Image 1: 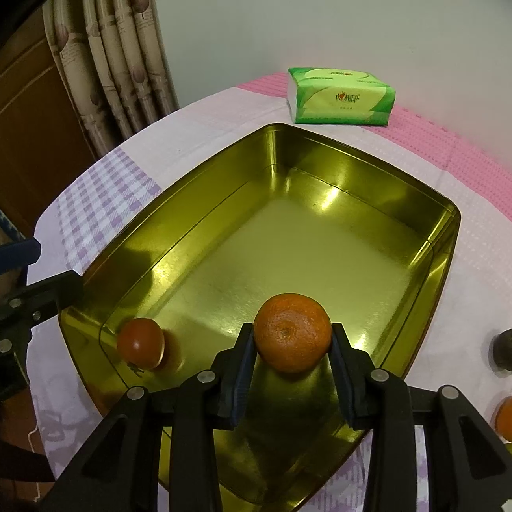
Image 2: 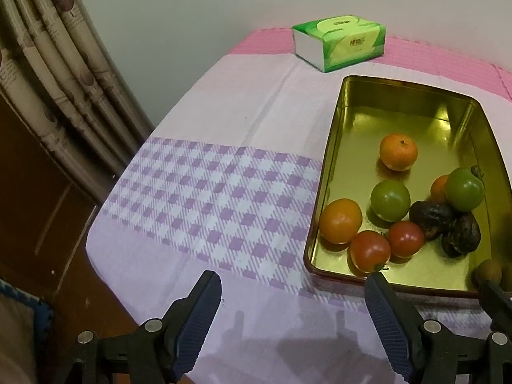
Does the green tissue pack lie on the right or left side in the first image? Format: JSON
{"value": "right"}
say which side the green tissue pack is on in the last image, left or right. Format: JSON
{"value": "right"}
